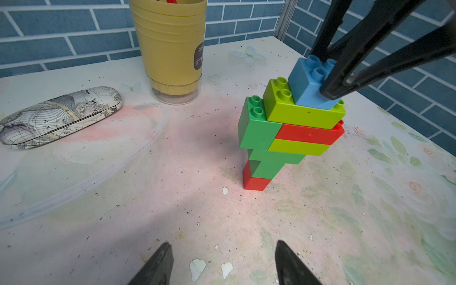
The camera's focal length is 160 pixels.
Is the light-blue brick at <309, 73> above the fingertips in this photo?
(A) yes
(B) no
(A)
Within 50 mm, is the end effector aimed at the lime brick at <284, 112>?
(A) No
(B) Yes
(A)
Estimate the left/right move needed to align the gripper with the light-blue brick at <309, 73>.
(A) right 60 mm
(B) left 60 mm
(A)
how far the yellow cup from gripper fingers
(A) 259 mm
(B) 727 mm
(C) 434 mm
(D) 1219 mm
(A)
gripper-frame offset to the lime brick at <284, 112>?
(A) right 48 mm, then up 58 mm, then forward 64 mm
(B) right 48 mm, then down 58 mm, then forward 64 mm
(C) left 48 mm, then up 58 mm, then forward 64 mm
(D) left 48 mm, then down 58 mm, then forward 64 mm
(A)
